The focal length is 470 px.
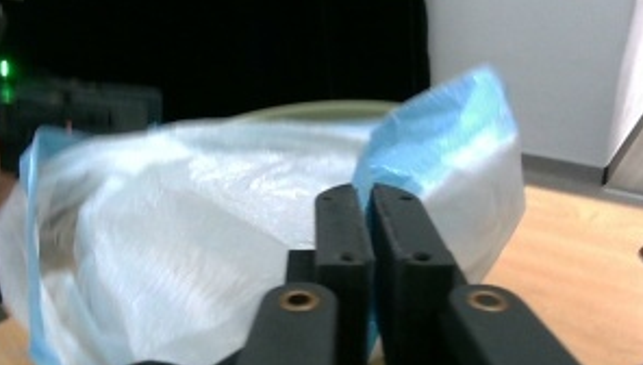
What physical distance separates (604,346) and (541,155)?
5.456 ft

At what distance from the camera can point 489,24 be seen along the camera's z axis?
5.847 feet

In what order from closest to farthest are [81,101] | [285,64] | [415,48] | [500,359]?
[500,359], [81,101], [285,64], [415,48]

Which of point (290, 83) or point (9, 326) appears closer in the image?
point (9, 326)

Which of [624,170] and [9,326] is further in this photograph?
[624,170]

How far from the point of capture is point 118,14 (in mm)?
1198

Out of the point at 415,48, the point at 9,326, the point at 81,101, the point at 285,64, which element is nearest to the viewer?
the point at 81,101

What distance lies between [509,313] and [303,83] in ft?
5.427

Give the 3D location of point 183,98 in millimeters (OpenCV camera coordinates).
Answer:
(-405, -246, 1398)

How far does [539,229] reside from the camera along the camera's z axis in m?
0.515

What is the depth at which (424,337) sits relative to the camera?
75 mm

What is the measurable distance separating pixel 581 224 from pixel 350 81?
4.361 feet

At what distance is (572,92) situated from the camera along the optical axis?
1.716 metres

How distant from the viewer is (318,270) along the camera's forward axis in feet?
0.247

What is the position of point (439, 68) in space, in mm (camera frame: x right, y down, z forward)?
(492, -473, 1974)

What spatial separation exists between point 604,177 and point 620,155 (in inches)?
7.81

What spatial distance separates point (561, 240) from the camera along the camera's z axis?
1.612ft

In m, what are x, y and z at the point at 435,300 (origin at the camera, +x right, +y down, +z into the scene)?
(0.018, 0.019, 0.074)

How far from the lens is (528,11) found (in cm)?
168.5

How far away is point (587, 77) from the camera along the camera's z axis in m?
1.666

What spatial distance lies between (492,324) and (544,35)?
188.2 centimetres

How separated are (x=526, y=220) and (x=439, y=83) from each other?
5.138 ft

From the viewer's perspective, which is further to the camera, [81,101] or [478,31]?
[478,31]
